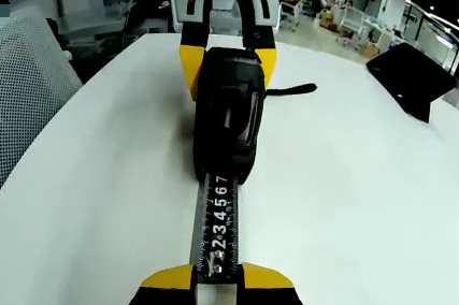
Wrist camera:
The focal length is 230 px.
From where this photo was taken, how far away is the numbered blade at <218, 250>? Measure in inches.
roughly 4.8 inches
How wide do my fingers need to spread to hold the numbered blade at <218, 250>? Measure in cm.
roughly 2.2 centimeters
